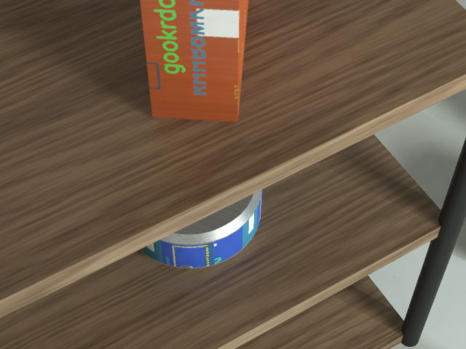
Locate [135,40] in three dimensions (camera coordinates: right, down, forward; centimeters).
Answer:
(-4.7, -6.5, 44.4)

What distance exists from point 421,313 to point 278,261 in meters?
0.153

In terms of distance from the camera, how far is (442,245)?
57.1 cm

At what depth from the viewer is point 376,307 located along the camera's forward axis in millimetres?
692

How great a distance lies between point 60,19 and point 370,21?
0.154m

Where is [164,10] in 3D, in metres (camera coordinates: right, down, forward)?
(-0.027, -0.065, 0.360)

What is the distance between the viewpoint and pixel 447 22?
452mm

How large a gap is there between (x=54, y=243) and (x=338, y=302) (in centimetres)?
36.1

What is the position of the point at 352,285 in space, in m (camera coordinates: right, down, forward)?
(0.092, 0.086, 0.704)

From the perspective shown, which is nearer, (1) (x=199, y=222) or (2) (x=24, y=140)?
(2) (x=24, y=140)

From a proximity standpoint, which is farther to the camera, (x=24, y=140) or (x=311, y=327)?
(x=311, y=327)

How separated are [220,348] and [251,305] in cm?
3.2

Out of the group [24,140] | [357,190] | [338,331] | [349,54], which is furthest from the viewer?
[338,331]

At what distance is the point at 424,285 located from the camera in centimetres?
61.4

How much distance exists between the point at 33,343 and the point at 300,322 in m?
0.238

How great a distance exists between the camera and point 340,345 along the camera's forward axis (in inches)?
26.54

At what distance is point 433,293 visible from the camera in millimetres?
621

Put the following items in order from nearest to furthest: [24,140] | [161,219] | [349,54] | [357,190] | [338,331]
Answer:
[161,219]
[24,140]
[349,54]
[357,190]
[338,331]

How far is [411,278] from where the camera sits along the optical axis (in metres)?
0.722

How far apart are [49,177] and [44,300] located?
0.153 meters

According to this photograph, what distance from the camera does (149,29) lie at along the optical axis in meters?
0.369

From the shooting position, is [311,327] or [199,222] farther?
[311,327]

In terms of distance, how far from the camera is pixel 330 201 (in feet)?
1.869
